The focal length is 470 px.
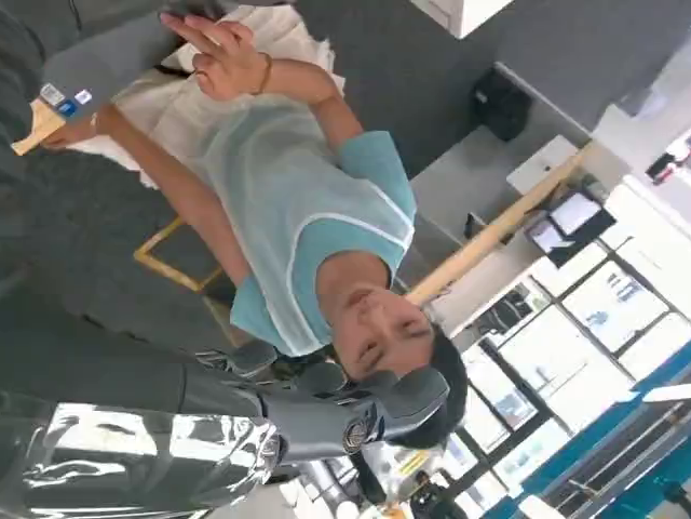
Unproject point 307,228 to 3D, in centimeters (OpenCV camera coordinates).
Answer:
(-6.3, -5.0, 76.5)

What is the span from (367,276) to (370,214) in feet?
0.327

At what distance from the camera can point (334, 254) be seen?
0.760m

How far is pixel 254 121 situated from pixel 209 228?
21.6 cm

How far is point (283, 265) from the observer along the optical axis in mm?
795

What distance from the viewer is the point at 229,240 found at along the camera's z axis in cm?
85.4

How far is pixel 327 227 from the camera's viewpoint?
0.758m

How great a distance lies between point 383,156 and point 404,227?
0.400 feet

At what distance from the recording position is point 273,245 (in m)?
0.802

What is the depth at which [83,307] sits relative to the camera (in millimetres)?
2174

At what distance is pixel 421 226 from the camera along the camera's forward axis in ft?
9.246

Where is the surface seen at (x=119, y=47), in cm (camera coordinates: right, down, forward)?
(-26.7, -25.1, 54.2)

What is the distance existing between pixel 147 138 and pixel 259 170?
221mm

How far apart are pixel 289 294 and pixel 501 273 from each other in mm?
2259

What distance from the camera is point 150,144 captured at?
84.2 cm

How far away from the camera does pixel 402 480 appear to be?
1.786 metres

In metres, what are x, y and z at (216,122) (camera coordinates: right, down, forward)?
(-0.243, -0.257, 0.872)

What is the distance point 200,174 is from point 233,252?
0.560 ft
